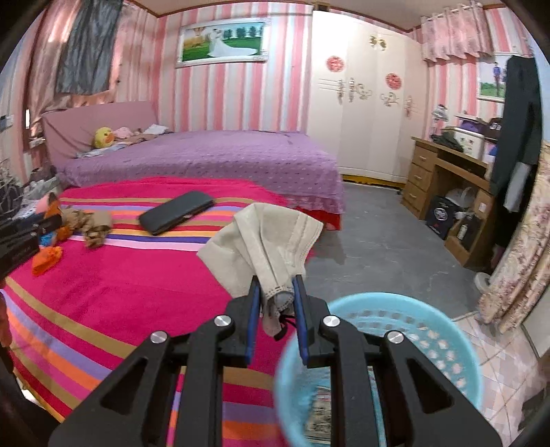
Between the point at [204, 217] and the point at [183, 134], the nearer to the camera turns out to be the point at [204, 217].
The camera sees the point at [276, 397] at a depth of 5.5 inches.
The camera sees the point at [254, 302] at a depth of 3.7 inches.
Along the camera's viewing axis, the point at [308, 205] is 43.3 inches out.
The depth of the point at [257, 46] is 83.7 inches.
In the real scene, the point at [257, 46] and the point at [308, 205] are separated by 102.7 inches, point to point.
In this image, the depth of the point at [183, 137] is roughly 75.1 inches.
